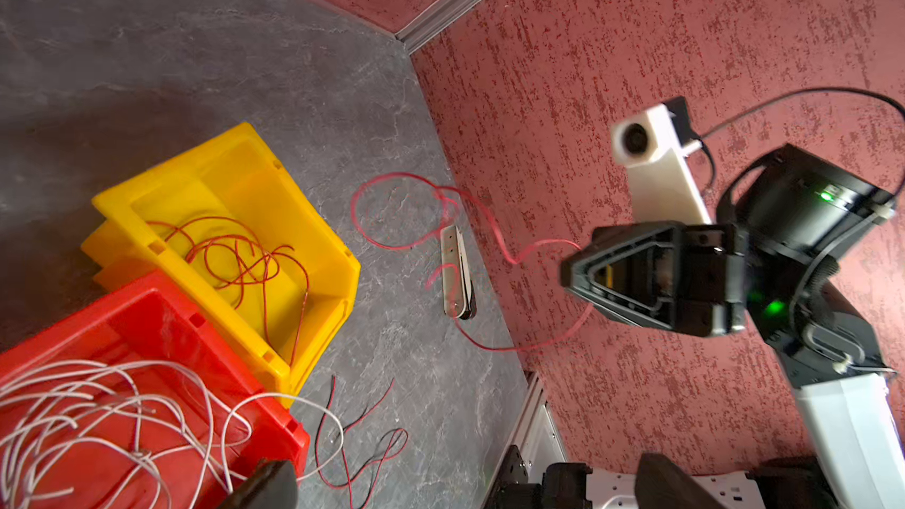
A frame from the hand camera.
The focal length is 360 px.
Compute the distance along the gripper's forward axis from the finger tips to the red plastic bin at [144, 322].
120 millimeters
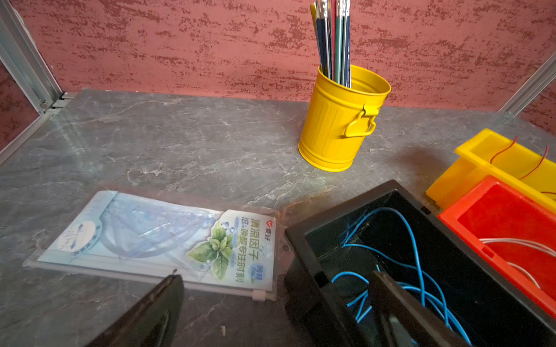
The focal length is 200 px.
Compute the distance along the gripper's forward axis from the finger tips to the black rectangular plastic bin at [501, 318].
10 millimeters
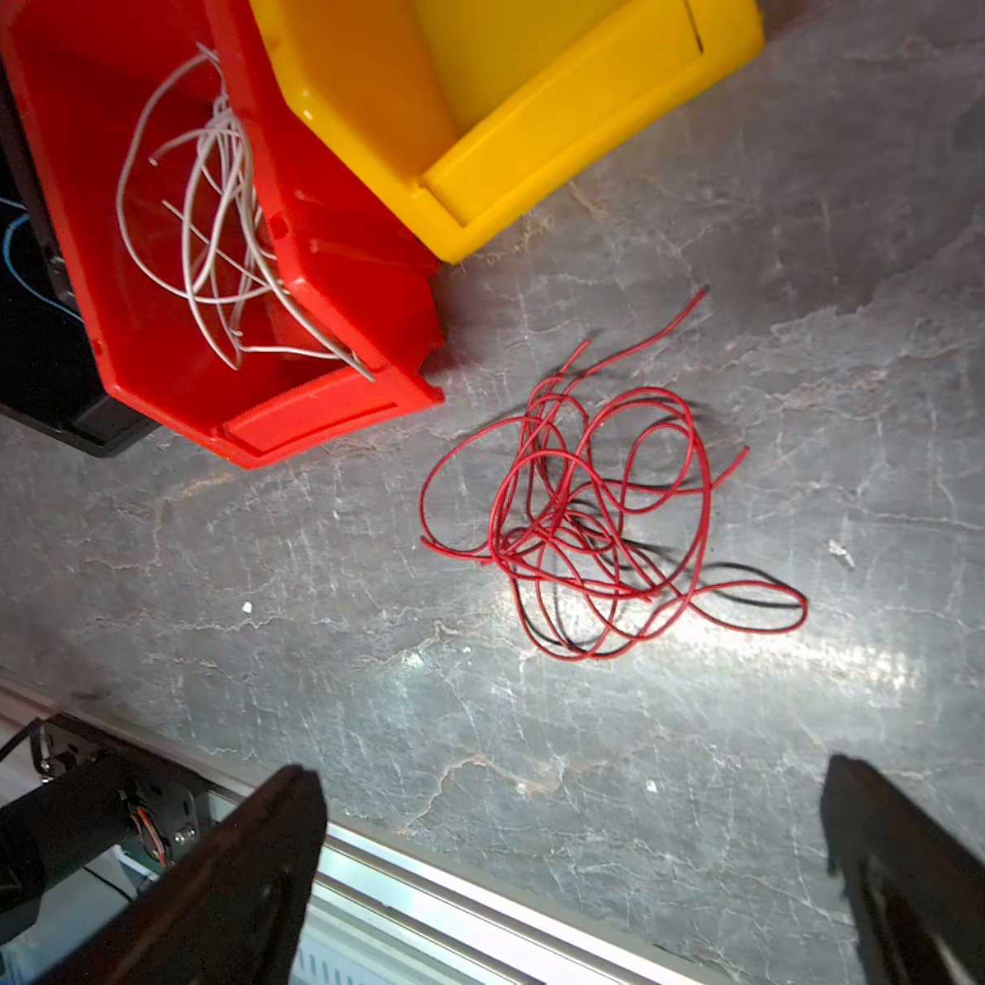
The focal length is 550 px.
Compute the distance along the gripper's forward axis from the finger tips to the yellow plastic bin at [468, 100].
193 millimeters
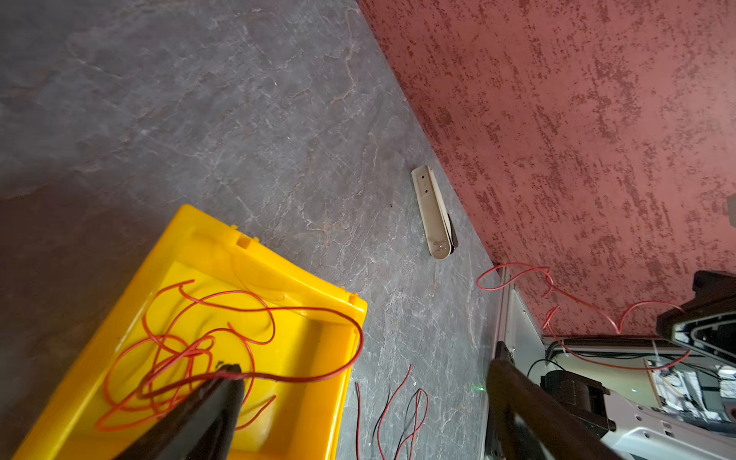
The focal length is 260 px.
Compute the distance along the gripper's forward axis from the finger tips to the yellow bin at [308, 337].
113 millimeters
